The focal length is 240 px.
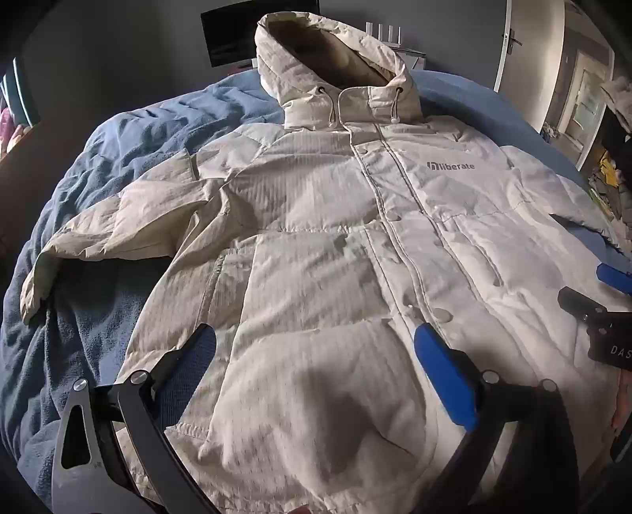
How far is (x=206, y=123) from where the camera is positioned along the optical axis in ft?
1.32

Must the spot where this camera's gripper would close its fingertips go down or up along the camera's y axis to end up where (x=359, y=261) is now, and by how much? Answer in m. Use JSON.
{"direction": "up", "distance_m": 0.033}

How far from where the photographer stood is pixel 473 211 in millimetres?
245

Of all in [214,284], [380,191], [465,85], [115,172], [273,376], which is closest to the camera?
[273,376]

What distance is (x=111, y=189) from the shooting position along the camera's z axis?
0.32 metres

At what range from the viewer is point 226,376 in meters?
0.14

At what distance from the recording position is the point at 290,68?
296 mm

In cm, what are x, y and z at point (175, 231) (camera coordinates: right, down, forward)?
(-15.2, -3.1, 23.5)

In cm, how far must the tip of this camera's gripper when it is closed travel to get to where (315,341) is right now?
2.6

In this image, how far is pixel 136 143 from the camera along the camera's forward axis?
0.40 metres

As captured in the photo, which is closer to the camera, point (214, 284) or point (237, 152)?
point (214, 284)

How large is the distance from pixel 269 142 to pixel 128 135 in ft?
1.45

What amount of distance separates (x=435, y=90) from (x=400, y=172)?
38.9cm

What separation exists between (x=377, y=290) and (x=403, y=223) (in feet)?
0.32

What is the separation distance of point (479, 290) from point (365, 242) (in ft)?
0.38

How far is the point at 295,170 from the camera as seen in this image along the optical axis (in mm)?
303

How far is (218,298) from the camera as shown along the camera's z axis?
0.18 m

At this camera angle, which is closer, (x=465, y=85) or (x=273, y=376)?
(x=273, y=376)

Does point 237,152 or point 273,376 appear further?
point 237,152

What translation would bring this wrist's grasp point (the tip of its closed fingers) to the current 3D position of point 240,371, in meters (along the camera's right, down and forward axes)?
(-0.047, 0.037, 0.008)

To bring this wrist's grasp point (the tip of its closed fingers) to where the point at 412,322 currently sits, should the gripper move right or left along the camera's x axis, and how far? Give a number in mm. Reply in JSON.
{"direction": "right", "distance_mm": 67}

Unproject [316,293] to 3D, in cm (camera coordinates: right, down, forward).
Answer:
(0.1, 2.5, 18.2)

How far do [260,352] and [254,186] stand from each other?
204mm

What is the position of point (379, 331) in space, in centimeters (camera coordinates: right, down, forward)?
(4.2, 4.8, 15.1)

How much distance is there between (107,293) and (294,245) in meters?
0.23

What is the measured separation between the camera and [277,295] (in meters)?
0.18

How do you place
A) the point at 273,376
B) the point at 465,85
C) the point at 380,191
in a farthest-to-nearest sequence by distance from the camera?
1. the point at 465,85
2. the point at 380,191
3. the point at 273,376
